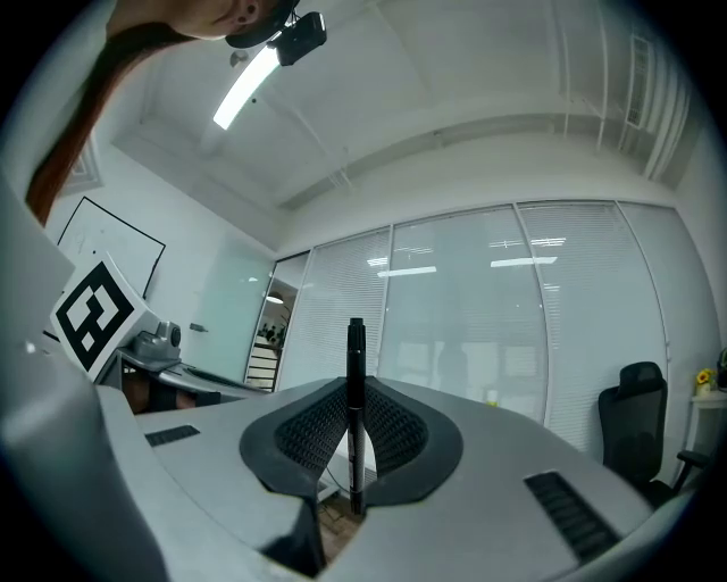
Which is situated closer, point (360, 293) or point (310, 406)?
point (310, 406)

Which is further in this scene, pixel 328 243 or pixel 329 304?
pixel 328 243

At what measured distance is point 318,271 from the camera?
1897 mm

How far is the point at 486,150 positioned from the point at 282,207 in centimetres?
312.1

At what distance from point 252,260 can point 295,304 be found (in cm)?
110.0

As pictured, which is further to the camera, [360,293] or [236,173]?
[236,173]

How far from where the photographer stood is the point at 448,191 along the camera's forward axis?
4.569ft

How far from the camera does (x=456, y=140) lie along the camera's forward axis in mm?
1545

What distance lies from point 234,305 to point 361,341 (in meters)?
2.602

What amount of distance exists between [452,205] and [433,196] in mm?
233

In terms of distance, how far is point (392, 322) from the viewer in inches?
49.00

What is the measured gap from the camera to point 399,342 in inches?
45.79

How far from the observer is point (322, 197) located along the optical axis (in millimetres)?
2531

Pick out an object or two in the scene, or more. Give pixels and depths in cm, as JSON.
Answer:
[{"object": "thin black marker", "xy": [354, 374], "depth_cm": 9.8}]

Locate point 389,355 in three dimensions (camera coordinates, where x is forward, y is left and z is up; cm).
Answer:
(116.5, -17.5, -46.1)

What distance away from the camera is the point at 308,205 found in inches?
104.91

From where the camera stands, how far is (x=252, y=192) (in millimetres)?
2243

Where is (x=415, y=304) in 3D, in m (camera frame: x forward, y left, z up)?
(1.207, -0.367, -0.100)
